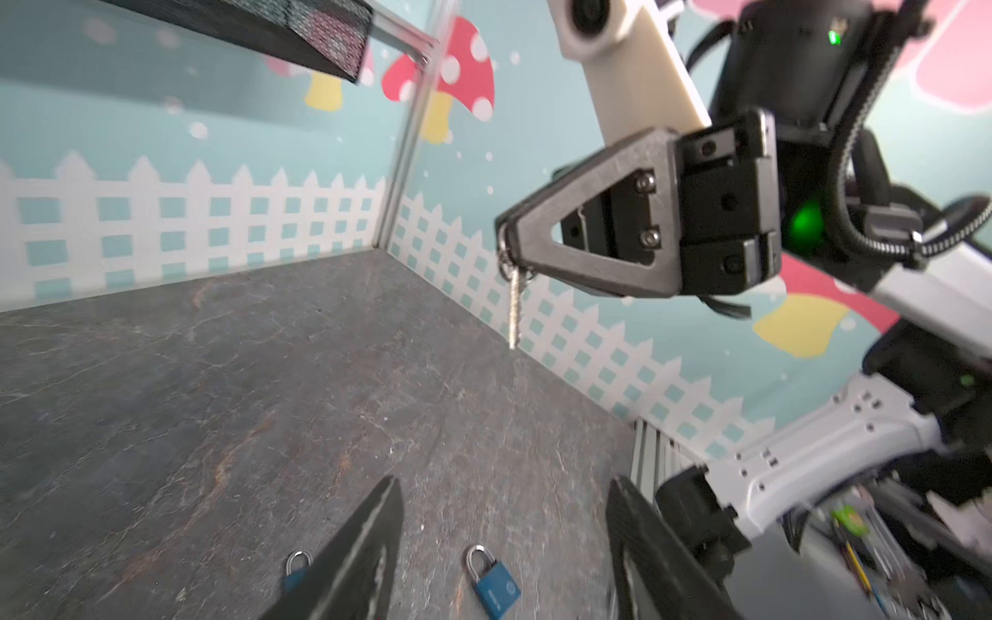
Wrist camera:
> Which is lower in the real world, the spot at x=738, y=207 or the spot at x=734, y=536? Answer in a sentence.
The spot at x=734, y=536 is lower.
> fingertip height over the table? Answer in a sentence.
The tips are 0.300 m up.
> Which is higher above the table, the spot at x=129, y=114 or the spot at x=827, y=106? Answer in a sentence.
The spot at x=827, y=106 is higher.
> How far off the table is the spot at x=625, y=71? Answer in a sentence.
It's 0.416 m up.
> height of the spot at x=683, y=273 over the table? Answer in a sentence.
It's 0.358 m up.
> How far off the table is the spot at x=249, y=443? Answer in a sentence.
It's 0.000 m up.
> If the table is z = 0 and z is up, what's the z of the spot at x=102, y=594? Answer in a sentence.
It's 0.000 m up.
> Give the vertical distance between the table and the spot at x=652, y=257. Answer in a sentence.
It's 0.359 m up.
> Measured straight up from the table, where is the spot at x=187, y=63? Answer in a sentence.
Its height is 0.270 m.
